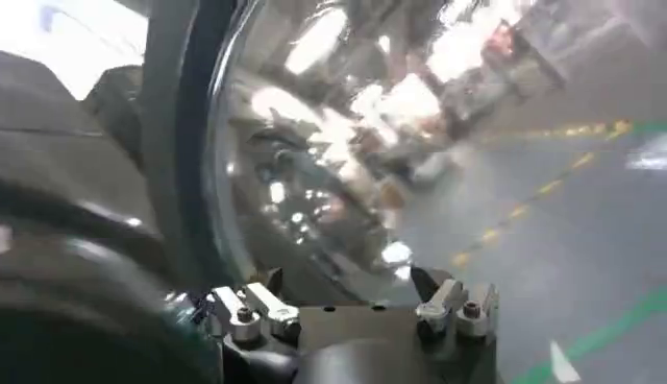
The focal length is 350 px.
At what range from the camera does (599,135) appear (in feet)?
5.531

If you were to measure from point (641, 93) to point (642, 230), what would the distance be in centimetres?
122.2

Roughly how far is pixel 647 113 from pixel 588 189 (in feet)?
1.675

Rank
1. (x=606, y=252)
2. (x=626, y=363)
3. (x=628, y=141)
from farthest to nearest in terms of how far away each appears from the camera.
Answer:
1. (x=628, y=141)
2. (x=606, y=252)
3. (x=626, y=363)

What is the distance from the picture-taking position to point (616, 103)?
1853 mm

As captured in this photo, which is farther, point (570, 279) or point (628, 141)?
point (628, 141)

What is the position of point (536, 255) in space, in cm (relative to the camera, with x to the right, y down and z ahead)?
(73.2, 21.3, 124.1)

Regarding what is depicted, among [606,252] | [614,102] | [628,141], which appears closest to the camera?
[606,252]

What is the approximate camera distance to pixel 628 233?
0.959 meters

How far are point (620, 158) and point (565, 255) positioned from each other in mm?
568

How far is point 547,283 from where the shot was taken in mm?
1057

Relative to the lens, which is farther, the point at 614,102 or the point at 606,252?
the point at 614,102

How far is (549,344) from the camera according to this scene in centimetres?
84.7

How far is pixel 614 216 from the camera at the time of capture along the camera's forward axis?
1074 millimetres

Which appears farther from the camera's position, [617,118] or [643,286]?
[617,118]

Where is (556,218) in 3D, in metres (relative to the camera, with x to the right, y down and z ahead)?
(0.876, 0.088, 1.351)

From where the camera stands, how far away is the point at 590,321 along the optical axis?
81.0cm

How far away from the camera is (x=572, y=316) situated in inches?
34.05

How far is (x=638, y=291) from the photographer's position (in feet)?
2.547

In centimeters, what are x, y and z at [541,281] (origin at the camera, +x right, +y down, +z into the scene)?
(66.1, 27.0, 109.0)

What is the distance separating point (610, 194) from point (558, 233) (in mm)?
209

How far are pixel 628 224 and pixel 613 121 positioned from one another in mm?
992

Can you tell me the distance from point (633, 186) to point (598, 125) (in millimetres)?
863
